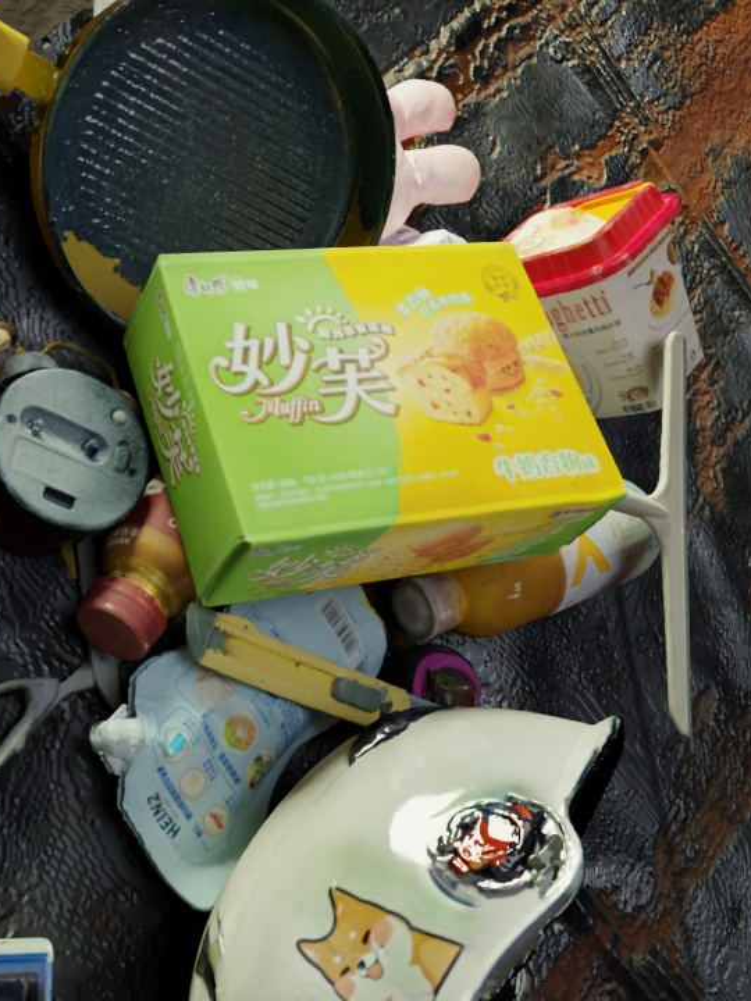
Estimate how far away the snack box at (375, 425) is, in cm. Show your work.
Edges: (147, 425), (598, 425)
Real span ≈ 22.2 cm
Span in the image = 598 - 147 = 451 px
Focal length ≈ 1280 px
Depth = focal length * real span / span in the image = 1280 * 22.2 / 451 = 63.0 cm
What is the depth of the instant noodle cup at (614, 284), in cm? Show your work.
Edges: (556, 204), (659, 409)
Real span ≈ 14.9 cm
Span in the image = sqrt((659 - 556)^2 + (409 - 204)^2) = 229 px
Depth = focal length * real span / span in the image = 1280 * 14.9 / 229 = 83.3 cm
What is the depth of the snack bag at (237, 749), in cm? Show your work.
Edges: (356, 586), (156, 871)
Real span ≈ 17.7 cm
Span in the image = sqrt((356 - 156)^2 + (871 - 586)^2) = 348 px
Depth = focal length * real span / span in the image = 1280 * 17.7 / 348 = 65.1 cm
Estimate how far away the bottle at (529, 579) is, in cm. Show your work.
Edges: (395, 627), (658, 540)
Real span ≈ 16.6 cm
Span in the image = sqrt((658 - 395)^2 + (627 - 540)^2) = 277 px
Depth = focal length * real span / span in the image = 1280 * 16.6 / 277 = 76.7 cm
